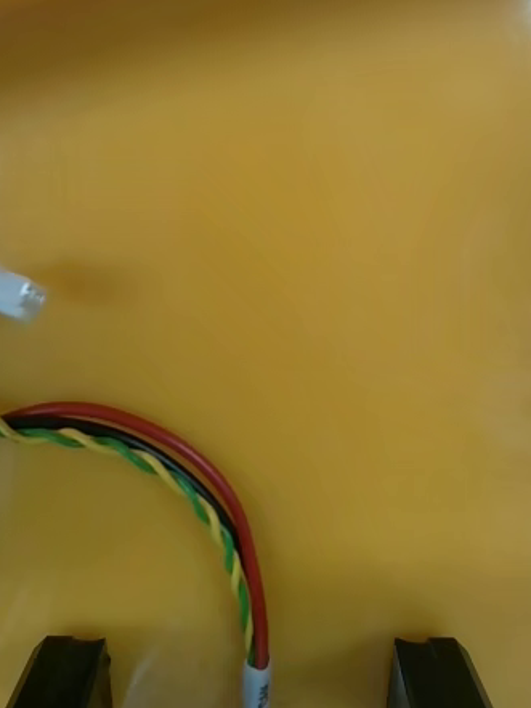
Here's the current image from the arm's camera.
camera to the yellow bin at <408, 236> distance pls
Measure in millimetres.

Around 83 millimetres

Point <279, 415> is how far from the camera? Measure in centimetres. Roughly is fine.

Around 9 centimetres

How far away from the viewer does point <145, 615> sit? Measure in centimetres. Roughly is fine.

Around 10 centimetres

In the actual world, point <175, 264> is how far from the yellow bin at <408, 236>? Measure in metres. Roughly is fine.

Around 0.03 metres

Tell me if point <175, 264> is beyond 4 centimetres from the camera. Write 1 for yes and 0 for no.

1

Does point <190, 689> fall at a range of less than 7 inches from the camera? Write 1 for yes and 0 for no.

1

